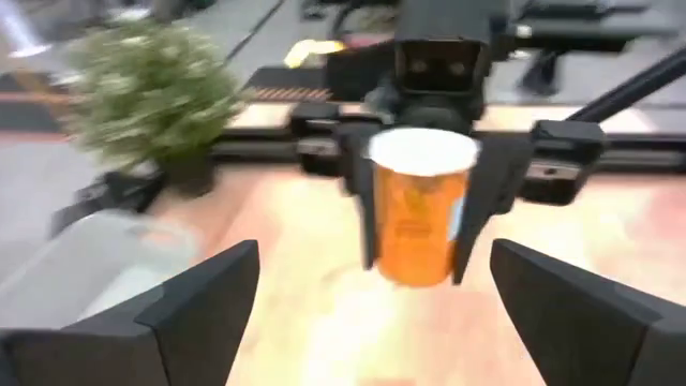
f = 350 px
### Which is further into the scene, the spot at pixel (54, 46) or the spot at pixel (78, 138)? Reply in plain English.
I think the spot at pixel (54, 46).

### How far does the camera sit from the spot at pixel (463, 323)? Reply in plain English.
Close to 322mm.

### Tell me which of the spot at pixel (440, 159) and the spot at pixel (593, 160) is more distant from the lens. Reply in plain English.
The spot at pixel (593, 160) sits farther back.

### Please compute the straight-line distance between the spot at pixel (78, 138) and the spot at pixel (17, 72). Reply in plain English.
Approximately 3940mm.

